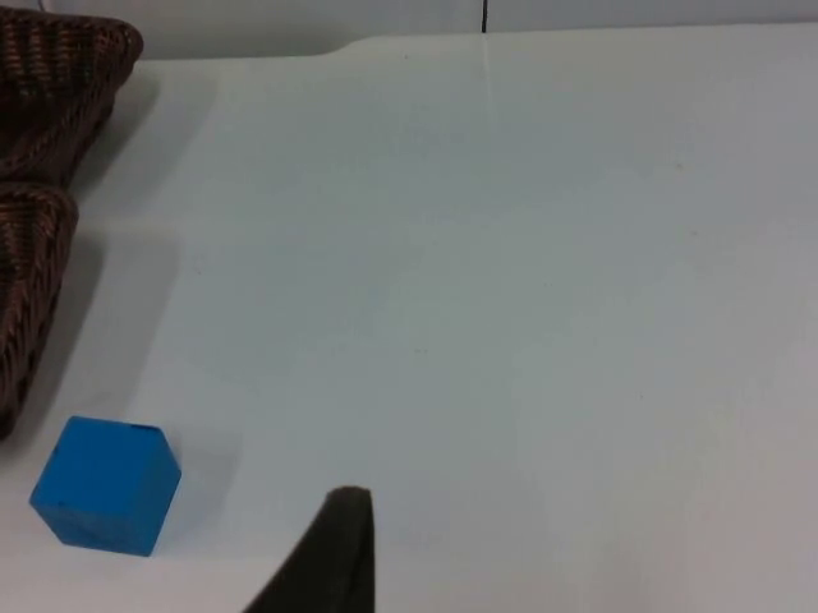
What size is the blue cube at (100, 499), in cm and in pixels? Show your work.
Physical size ≈ 6.7 cm
Opposite edges: (83, 546), (129, 424)
Size in pixels = sqrt((129 - 83)^2 + (546 - 424)^2) = 130 px
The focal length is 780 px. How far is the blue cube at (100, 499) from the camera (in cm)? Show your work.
Distance = focal length * physical size / size in pixels = 780 * 6.7 / 130 = 40.2 cm
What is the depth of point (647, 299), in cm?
51.2
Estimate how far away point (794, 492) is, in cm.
42.2
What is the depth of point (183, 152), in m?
0.621
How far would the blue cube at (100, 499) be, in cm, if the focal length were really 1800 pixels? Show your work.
Distance = focal length * physical size / size in pixels = 1800 * 6.7 / 130 = 92.8 cm
